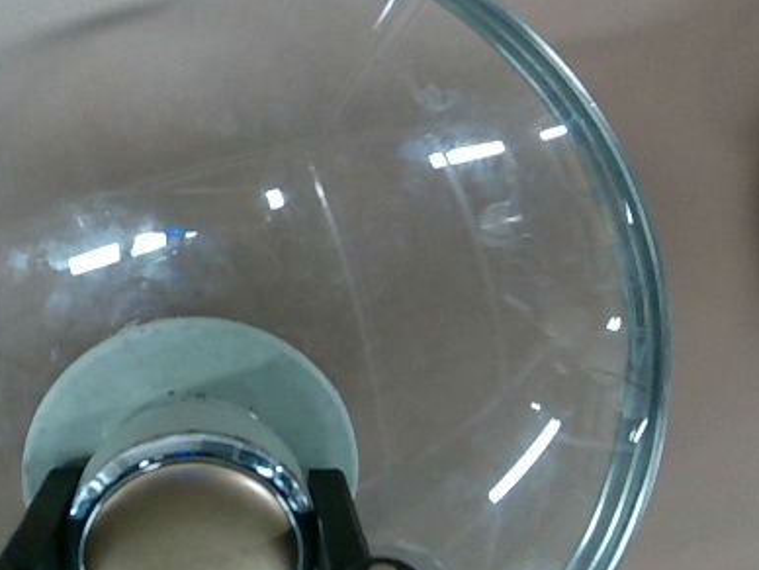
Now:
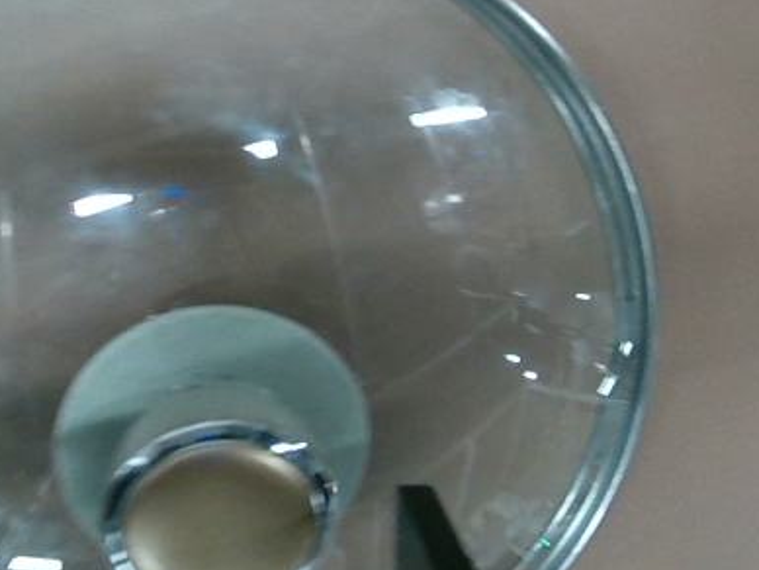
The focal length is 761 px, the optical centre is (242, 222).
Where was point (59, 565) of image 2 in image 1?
hidden
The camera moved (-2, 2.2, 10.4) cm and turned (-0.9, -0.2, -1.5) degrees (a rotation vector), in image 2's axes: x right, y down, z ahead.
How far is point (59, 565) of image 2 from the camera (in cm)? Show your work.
Match in image 1: hidden, so can't triangulate
Depth ~ 21.3 cm
